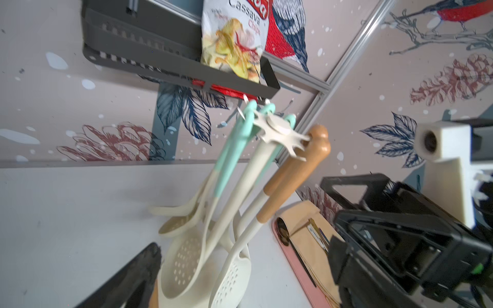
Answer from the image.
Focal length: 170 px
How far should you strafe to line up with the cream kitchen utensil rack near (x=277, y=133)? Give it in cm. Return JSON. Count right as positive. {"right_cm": 3.2}
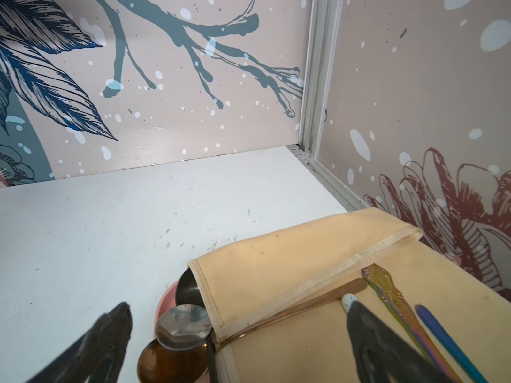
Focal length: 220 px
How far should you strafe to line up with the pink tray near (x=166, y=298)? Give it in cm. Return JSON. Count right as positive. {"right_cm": -6.7}
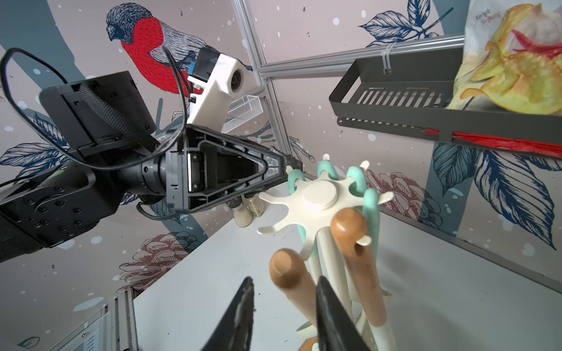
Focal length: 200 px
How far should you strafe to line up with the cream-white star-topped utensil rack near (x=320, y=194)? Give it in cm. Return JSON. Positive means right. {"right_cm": 2.8}
